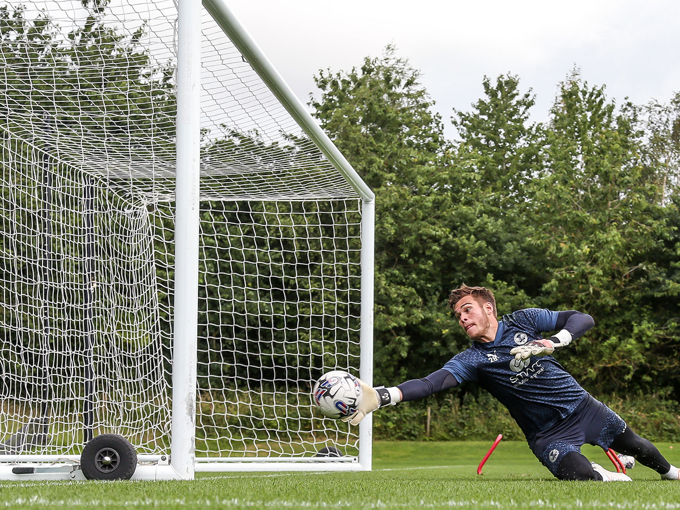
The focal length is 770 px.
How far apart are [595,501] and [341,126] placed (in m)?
18.5

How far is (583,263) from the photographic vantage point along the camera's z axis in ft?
61.8

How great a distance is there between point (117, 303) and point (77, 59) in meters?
3.09

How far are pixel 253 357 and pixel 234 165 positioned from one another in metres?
8.88

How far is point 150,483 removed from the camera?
346 centimetres

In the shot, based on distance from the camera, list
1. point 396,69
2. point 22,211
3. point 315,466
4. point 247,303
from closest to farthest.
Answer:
point 315,466, point 22,211, point 247,303, point 396,69

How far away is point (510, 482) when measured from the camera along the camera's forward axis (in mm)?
3929

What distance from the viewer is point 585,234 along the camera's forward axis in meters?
20.1

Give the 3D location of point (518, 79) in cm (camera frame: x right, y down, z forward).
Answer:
(597, -586, 2572)

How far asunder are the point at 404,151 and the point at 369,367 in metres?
14.6

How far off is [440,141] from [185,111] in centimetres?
1952

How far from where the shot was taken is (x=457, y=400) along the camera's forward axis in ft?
57.0

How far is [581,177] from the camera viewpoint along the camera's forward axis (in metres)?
20.9

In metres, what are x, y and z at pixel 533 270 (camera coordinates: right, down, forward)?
(5.11, 0.40, 20.35)

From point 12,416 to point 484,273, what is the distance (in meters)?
15.3

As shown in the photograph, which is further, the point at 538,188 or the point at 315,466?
the point at 538,188

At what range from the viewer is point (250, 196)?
8358 mm

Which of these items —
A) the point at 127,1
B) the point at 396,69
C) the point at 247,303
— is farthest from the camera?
the point at 396,69

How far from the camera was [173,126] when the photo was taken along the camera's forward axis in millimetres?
6388

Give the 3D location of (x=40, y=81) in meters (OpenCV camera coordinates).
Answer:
(-2.29, -1.33, 5.84)

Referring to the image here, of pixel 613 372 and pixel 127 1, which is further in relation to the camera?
pixel 613 372

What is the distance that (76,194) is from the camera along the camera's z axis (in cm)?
754
